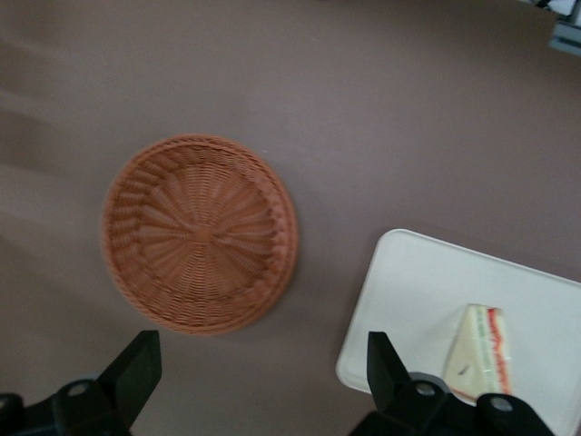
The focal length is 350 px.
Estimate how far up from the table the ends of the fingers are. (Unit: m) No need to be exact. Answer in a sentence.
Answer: The tips are 0.39 metres up.
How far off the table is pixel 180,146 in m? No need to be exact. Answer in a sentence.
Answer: It's 0.05 metres up.
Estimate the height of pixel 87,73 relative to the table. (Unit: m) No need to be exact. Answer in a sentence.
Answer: It's 0.00 metres up.
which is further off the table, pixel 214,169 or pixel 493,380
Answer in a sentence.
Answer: Pixel 493,380 is higher.
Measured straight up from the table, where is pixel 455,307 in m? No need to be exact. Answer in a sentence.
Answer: Its height is 0.00 metres.
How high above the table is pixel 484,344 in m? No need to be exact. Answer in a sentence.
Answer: It's 0.03 metres up.
